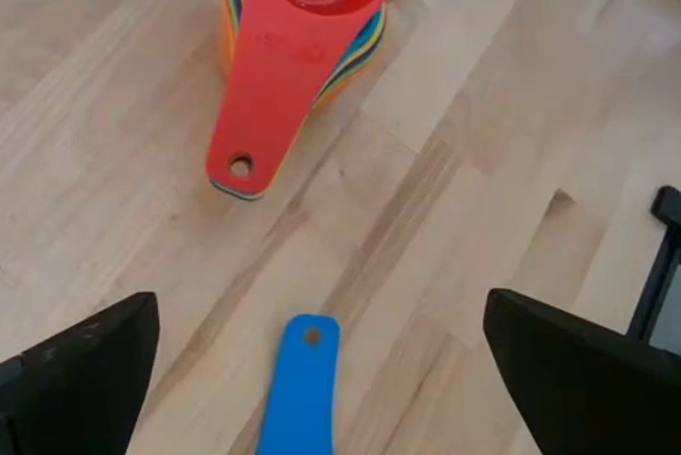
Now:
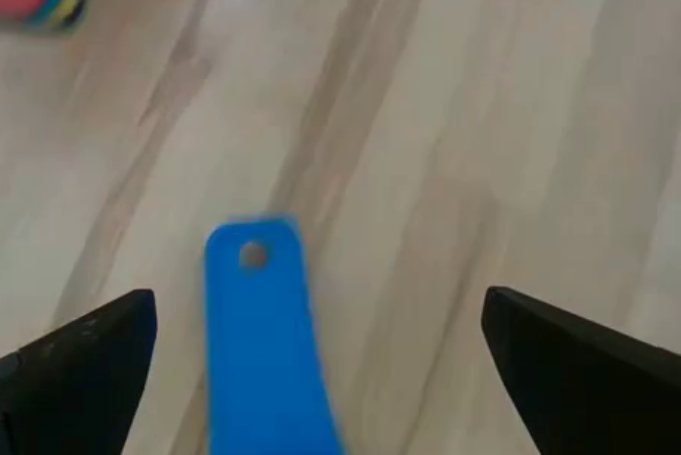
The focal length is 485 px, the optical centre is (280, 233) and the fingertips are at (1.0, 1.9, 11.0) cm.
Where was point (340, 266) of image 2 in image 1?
[354, 355]
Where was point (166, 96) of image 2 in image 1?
[279, 228]
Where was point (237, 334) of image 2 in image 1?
[291, 382]
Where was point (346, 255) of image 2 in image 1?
[358, 349]
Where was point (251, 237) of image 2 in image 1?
[312, 325]
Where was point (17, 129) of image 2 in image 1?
[192, 228]
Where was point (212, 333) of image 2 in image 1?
[277, 377]
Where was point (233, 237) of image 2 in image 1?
[302, 323]
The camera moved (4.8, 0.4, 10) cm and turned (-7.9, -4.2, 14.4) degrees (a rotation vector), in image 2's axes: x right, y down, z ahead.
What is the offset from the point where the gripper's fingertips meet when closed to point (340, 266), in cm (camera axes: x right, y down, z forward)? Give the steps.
Match in image 1: (354, 355)
Lens distortion: small
Corrected for the turn = (354, 355) rotated by (7.9, 4.2, -14.4) degrees = (408, 262)
Disparity in x = 408 - 340 = 68 px
Pixels from centre = 408 - 280 = 128 px
Depth = (focal length * move right - pixels from centre * move ahead) / disparity = (485 * 4.8 - 128 * 10) / 68 = (2328 - 1280) / 68 = 1048 / 68 = 15.4 cm
Right of the camera = (x - centre x) * depth / focal length = (340 - 280) * 15.4 / 485 = 1.9 cm
Down from the camera = (y - centre y) * depth / focal length = (266 - 233) * 15.4 / 485 = 1.0 cm
From the fingertips = (right, down, depth) - fingertips = (1.9, 1.0, 15.4) - (1.0, 1.9, 11.0) = (0.9, -0.9, 4.4) cm
Between the fingers? no
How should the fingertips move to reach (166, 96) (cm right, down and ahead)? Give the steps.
Match in image 1: (279, 228)
Lens distortion: small
Corrected for the turn = (279, 228) rotated by (7.9, 4.2, -14.4) degrees = (305, 157)
Disparity in x = 305 - 166 = 139 px
Pixels from centre = 305 - 280 = 25 px
Depth = (focal length * move right - pixels from centre * move ahead) / disparity = (485 * 4.8 - 25 * 10) / 139 = (2328 - 250) / 139 = 2078 / 139 = 14.9 cm
Right of the camera = (x - centre x) * depth / focal length = (166 - 280) * 14.9 / 485 = -3.5 cm
Down from the camera = (y - centre y) * depth / focal length = (96 - 233) * 14.9 / 485 = -4.2 cm
From the fingertips = (right, down, depth) - fingertips = (-3.5, -4.2, 14.9) - (1.0, 1.9, 11.0) = (-4.5, -6.1, 3.9) cm
Between the fingers? no
